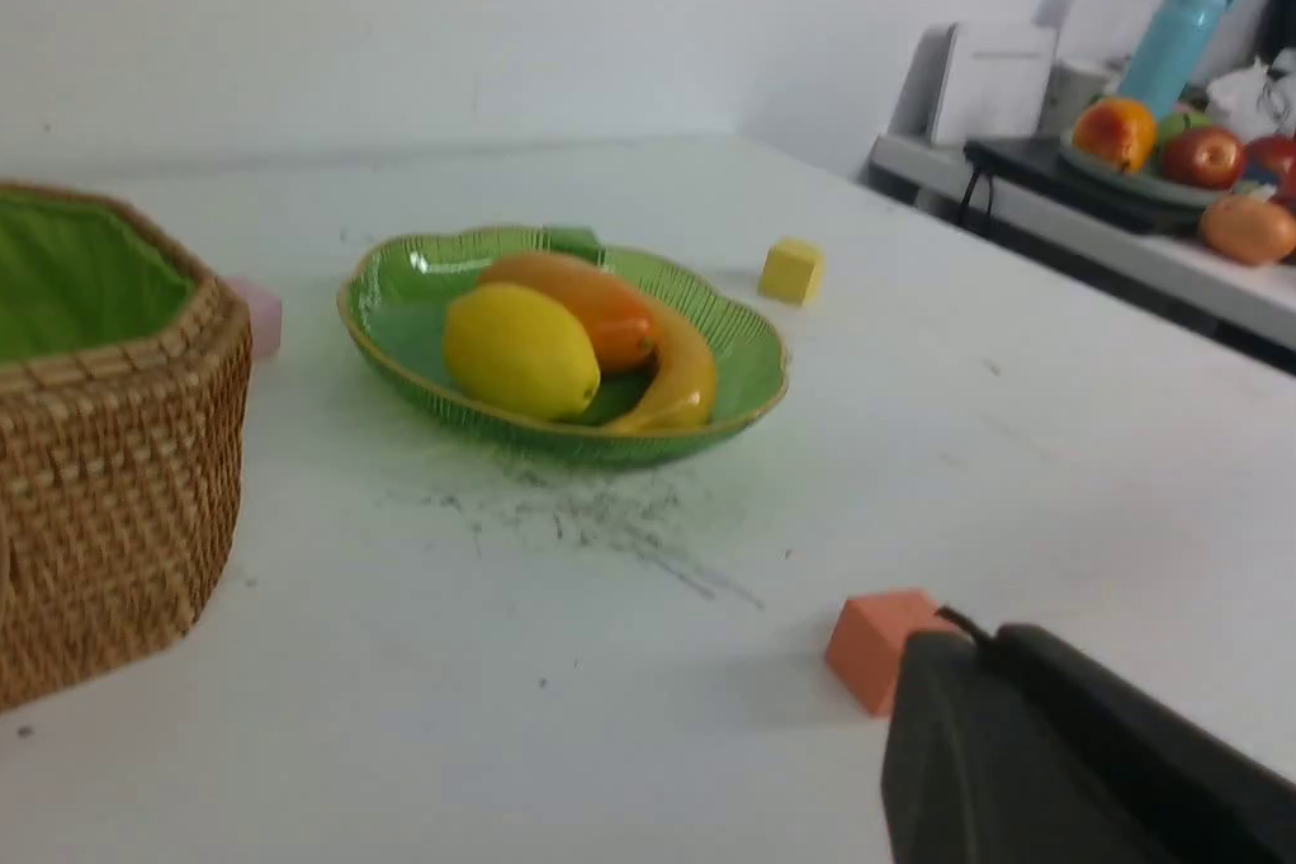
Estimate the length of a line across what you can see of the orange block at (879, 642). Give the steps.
Real size ≈ 4.9 cm
Edges: (845, 683), (922, 591)
Apparent size = √((922 - 845)² + (683 - 591)²) = 120 px
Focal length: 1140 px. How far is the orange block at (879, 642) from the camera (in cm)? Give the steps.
Depth = focal length × real size / apparent size = 1140 × 4.9 / 120 = 46.5 cm
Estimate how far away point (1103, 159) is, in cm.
128.4
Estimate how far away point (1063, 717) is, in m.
0.094
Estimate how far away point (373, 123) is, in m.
0.912
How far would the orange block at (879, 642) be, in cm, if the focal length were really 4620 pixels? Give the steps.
Depth = focal length × real size / apparent size = 4620 × 4.9 / 120 = 188.7 cm
